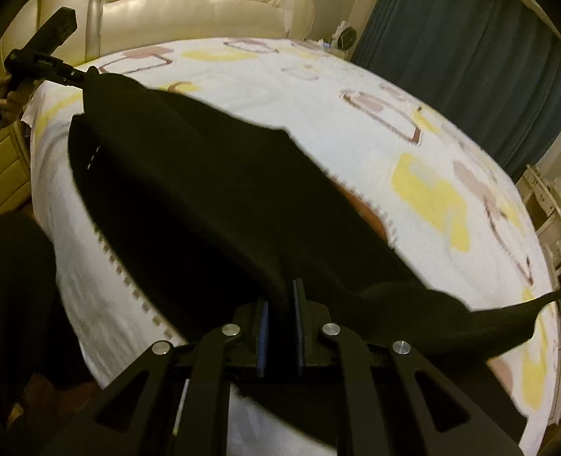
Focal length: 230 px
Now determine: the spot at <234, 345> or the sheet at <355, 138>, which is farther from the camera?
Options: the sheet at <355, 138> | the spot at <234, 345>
the sheet at <355, 138>
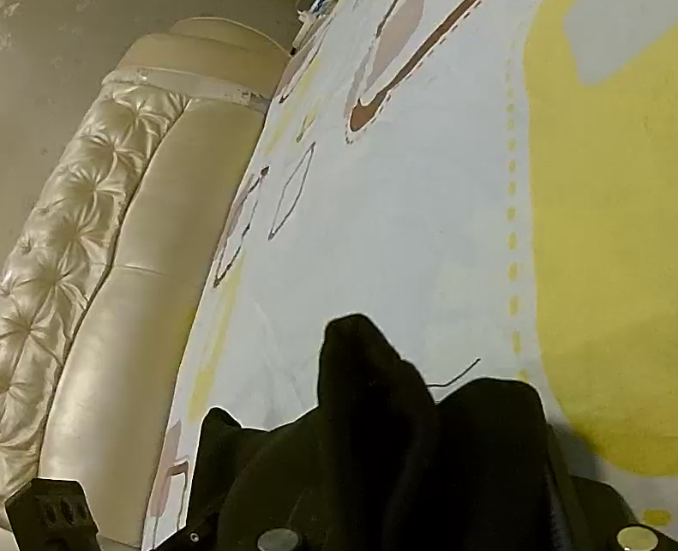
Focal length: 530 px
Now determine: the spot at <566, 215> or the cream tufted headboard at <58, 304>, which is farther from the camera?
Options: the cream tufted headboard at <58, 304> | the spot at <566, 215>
the cream tufted headboard at <58, 304>
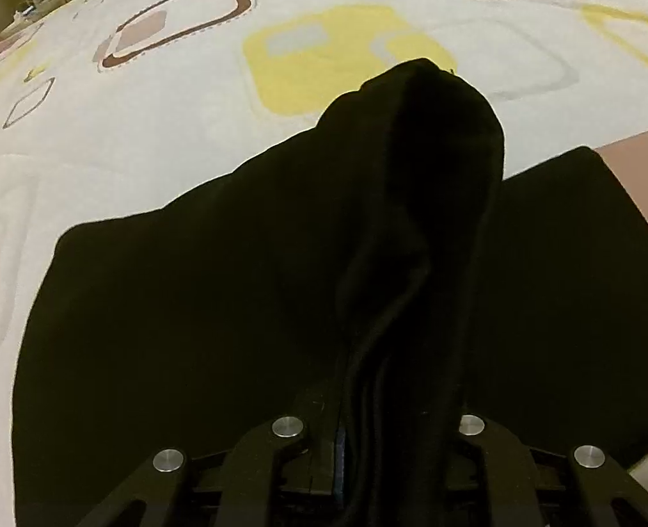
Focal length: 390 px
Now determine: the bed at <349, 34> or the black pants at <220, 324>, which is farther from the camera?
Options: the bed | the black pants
the bed
